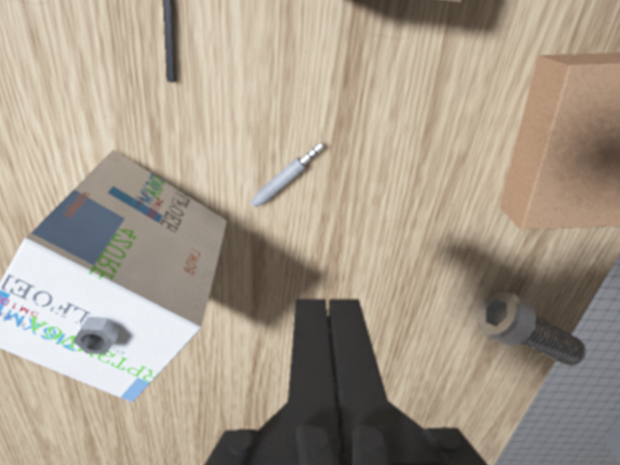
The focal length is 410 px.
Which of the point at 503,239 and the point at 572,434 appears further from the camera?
the point at 572,434

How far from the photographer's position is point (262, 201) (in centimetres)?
21.6

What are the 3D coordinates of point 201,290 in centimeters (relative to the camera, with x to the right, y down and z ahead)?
(-4.6, 2.5, 17.4)

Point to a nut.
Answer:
(94, 341)

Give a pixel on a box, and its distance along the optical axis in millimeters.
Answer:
[114, 273], 149 millimeters

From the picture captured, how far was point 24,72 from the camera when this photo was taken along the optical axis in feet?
0.600

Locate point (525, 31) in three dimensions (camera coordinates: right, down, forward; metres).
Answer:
(0.095, -0.089, 0.186)

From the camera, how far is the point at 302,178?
21.8 centimetres

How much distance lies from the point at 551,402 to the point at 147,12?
191.8 cm

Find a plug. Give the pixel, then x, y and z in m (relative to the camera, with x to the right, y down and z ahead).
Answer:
(285, 177), at (-0.013, -0.028, 0.209)

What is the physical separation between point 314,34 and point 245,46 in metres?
0.031

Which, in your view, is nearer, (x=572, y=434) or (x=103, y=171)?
(x=103, y=171)

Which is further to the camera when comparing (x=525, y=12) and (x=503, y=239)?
(x=503, y=239)

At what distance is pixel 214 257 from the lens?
19.7 centimetres

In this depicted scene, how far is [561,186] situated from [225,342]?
216 mm

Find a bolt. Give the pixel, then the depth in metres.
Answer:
[520,325], 0.242 metres

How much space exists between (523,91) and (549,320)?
0.161m

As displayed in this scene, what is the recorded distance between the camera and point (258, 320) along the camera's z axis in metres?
0.269

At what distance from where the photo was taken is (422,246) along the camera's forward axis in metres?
0.245

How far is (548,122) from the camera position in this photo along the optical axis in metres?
0.185

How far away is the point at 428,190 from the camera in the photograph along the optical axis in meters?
0.226
